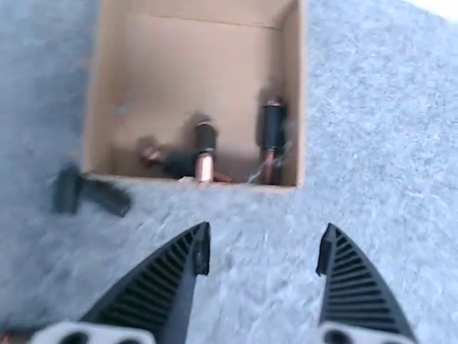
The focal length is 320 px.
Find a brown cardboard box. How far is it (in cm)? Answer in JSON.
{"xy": [172, 59], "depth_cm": 28.2}
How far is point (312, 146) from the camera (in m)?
0.286
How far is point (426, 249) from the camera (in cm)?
28.2
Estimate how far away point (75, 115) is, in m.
0.271
